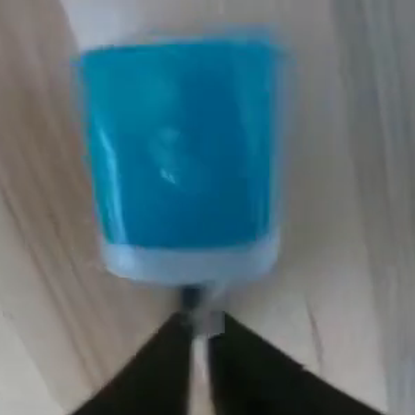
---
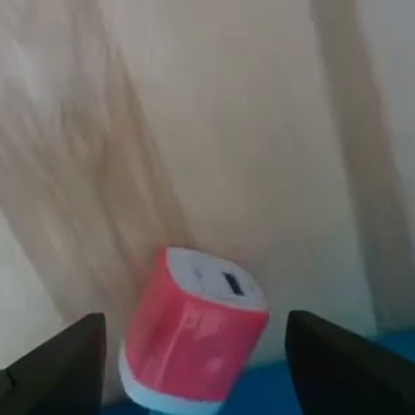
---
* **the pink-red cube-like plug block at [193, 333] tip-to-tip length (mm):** 43
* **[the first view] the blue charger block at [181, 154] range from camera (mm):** 76
